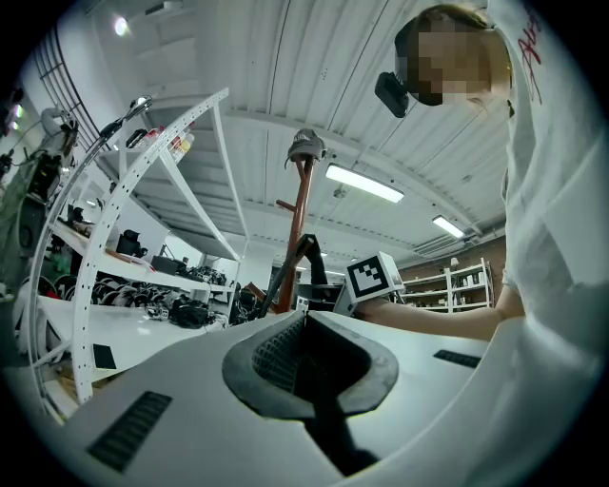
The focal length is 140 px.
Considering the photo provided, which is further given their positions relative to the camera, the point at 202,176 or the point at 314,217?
the point at 314,217

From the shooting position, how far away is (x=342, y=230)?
343.5cm

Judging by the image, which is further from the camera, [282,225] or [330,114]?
[282,225]

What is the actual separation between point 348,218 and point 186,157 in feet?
9.897

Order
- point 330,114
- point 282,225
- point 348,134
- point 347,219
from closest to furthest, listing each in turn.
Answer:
point 330,114 < point 348,134 < point 347,219 < point 282,225

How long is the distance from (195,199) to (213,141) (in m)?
0.407

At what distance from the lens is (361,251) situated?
14.902ft

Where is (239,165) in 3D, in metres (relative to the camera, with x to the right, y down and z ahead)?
(-1.083, -1.306, 2.120)

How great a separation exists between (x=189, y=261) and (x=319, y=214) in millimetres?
4298

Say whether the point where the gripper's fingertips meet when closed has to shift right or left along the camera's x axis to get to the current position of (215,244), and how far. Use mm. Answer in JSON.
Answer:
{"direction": "left", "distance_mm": 896}

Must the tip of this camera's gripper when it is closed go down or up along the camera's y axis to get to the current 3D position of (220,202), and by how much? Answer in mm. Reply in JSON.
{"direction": "up", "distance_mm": 482}

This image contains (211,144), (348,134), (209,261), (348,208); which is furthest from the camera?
(348,208)

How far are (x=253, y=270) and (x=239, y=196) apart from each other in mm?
3308

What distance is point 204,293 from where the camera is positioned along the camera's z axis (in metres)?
1.922

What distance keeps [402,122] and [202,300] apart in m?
3.597

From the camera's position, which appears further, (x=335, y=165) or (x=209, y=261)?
(x=209, y=261)

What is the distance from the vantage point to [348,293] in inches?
8.28

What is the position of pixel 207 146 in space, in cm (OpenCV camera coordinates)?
(-63.2, -63.9, 73.6)

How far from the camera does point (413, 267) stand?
4.154 meters

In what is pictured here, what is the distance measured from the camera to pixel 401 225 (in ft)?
9.884

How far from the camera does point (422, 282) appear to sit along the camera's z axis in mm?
3559

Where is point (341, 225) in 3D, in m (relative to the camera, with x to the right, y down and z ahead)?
(0.904, -0.413, 3.427)

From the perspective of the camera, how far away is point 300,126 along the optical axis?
136.7cm

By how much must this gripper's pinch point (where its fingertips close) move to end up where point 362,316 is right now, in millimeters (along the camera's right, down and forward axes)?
(85, 65, 98)

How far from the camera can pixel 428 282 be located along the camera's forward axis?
3.377 meters

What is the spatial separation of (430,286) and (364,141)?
4.299m

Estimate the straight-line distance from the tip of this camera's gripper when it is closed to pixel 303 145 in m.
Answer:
0.478
